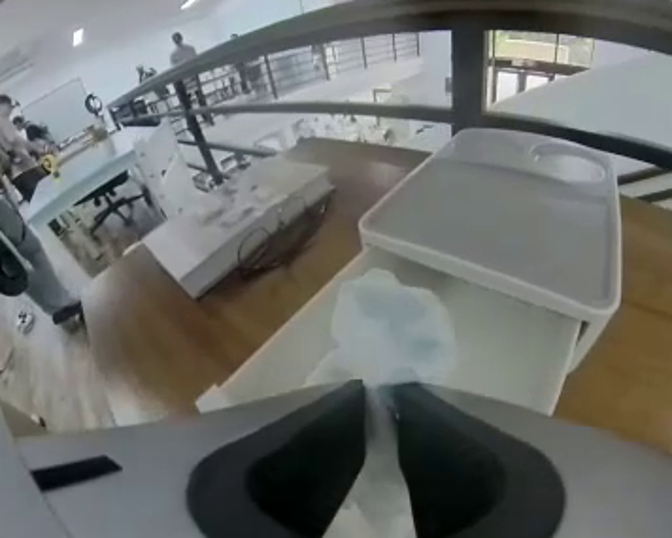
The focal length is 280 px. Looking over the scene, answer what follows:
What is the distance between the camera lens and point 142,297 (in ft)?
1.274

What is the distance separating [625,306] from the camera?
0.642 feet

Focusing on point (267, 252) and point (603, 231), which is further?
point (267, 252)

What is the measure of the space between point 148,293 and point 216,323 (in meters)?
0.156

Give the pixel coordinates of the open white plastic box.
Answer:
[514, 327]

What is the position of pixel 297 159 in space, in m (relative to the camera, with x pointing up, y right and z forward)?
(0.243, -0.091, 0.613)

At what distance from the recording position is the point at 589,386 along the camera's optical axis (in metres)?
0.169

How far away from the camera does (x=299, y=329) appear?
0.200m

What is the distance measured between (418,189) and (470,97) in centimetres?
34.2

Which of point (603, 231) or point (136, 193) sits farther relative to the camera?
point (136, 193)

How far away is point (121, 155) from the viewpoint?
3.814ft

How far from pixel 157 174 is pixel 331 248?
68.1 cm

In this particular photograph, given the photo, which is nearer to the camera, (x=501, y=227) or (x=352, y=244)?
(x=501, y=227)

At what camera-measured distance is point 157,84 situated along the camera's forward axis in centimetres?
131.2

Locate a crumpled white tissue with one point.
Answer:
[389, 312]

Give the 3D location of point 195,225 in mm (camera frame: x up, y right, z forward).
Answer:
(62, -212, 413)

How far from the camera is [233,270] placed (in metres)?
0.379

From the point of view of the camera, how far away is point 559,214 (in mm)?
188

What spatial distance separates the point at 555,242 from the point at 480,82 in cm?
40.7
